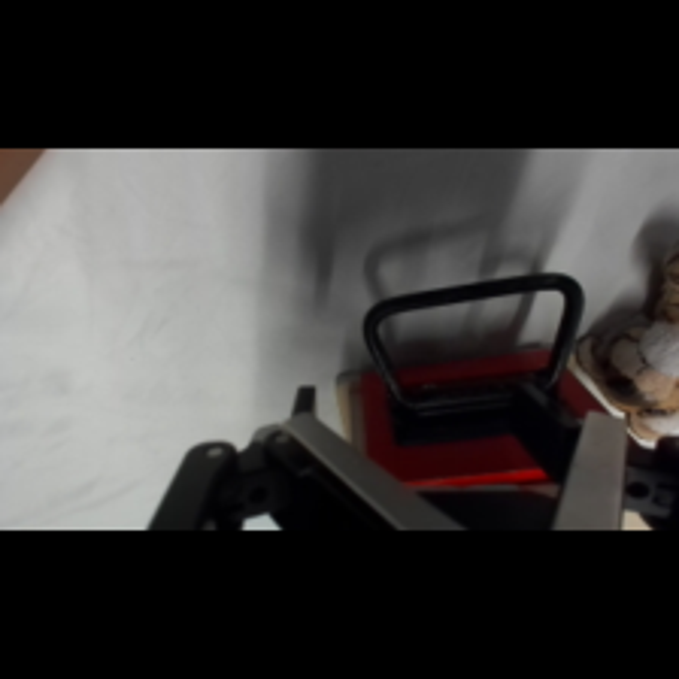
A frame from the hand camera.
Prompt: Which object, pixel (50,504) or pixel (577,398), has more distance to the camera?
Response: Pixel (50,504)

Prompt: If I drew a straight line from pixel (50,504) to pixel (459,201), how long would it be?
Response: 392 mm

Prompt: Which is at a greater distance from the camera, pixel (207,492) or pixel (189,310)?
Response: Pixel (189,310)

Prompt: From where the camera sits, does pixel (4,507) lie nearer than pixel (459,201)? Yes or no?
Response: No

Prompt: Camera distance of pixel (386,247)?
Response: 207 mm

Prompt: How far is pixel (386,247) away from pixel (189,310)?
Response: 125 mm

Prompt: Find the real distance, not the image one, between pixel (207,492) and pixel (577,398).
Response: 188 mm

